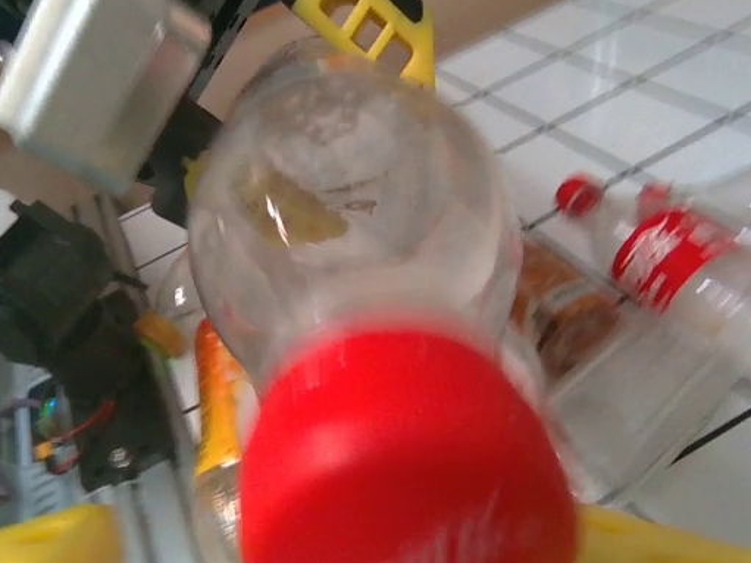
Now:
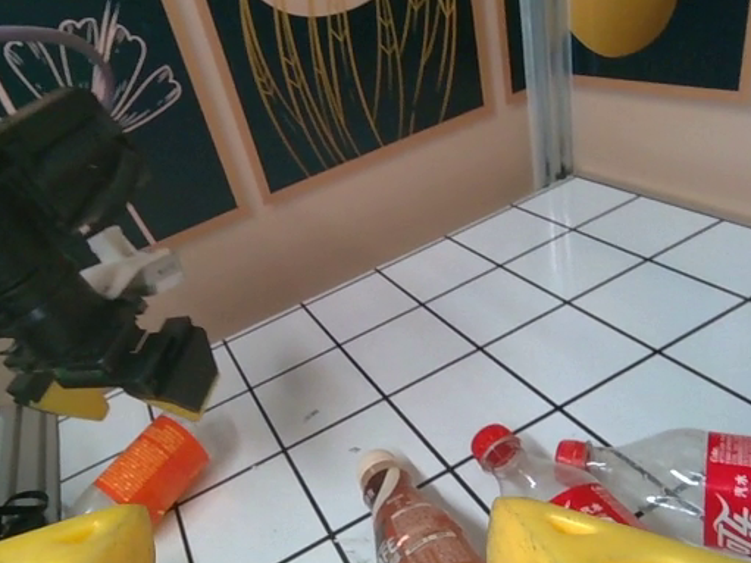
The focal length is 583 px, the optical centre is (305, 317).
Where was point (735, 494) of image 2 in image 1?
out of view
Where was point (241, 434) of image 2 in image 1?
hidden
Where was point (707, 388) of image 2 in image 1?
out of view
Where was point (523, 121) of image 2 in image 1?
out of view
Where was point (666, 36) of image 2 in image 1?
out of view
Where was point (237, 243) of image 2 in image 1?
[286, 37]
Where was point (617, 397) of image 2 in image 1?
[694, 156]
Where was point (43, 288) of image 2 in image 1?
moved
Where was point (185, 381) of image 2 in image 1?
moved
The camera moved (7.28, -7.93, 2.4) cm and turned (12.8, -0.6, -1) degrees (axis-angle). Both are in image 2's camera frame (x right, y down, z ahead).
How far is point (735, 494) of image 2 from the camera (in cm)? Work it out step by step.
In image 1: out of view, so can't triangulate
Estimated depth ≈ 30.4 cm
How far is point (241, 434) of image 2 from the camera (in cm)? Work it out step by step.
In image 1: hidden, so can't triangulate
Estimated depth ≈ 52.7 cm
